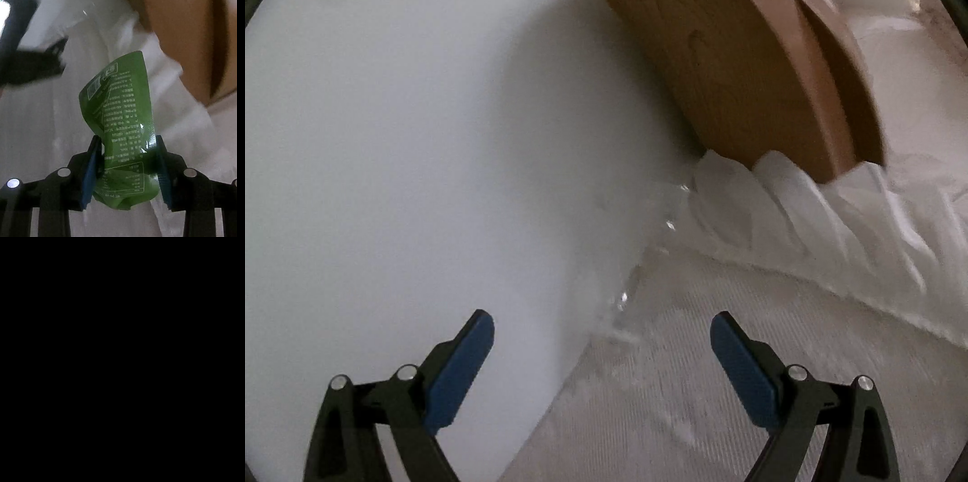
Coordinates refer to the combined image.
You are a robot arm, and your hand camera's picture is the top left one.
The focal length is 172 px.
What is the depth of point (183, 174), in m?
0.08
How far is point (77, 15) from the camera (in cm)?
30.3
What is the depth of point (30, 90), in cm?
26.9
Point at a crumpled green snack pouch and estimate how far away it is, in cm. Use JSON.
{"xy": [120, 109], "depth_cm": 11.5}
